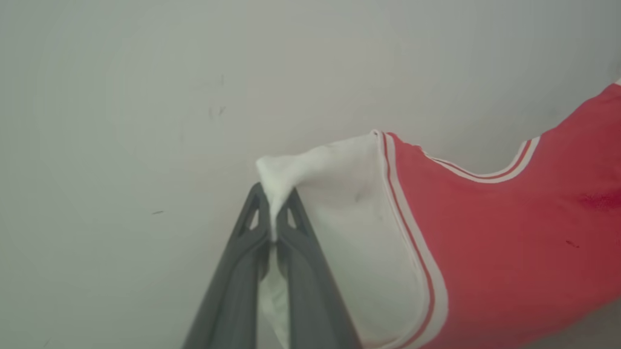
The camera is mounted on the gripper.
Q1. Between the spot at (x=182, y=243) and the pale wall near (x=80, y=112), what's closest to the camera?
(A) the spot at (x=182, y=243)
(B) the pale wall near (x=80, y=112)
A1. (B) the pale wall near (x=80, y=112)

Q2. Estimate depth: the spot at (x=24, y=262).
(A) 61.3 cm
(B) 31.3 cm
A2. (B) 31.3 cm

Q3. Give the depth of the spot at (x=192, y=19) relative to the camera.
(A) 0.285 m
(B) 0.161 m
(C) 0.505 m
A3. (A) 0.285 m

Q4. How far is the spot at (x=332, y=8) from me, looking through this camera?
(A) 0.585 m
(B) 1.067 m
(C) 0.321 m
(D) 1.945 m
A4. (C) 0.321 m

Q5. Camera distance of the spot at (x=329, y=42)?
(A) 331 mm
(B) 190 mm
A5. (A) 331 mm

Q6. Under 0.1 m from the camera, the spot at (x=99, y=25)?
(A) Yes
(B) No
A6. (B) No

